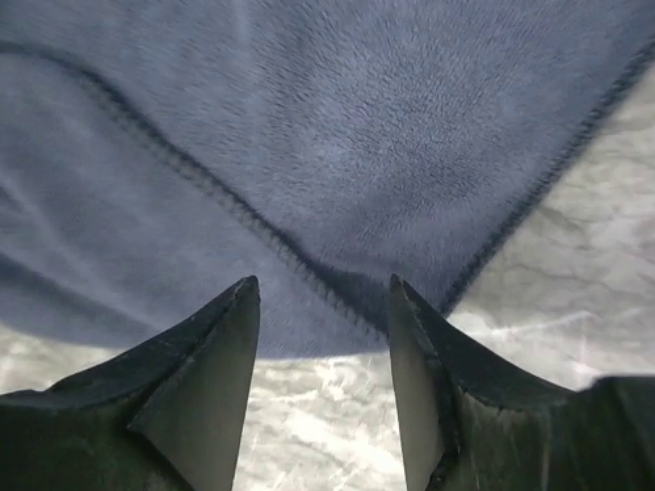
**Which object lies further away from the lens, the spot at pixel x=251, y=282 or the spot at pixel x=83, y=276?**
spot at pixel x=83, y=276

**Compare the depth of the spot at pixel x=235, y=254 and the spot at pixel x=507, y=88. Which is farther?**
spot at pixel x=235, y=254

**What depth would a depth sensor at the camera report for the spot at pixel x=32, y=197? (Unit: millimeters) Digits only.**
206

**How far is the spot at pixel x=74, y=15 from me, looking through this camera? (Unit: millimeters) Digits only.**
168

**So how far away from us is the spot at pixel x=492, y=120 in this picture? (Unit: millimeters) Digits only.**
148

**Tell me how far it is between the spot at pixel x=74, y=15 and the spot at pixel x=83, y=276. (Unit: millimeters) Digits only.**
103

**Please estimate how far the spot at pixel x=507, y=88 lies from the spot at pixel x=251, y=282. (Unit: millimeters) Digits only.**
91

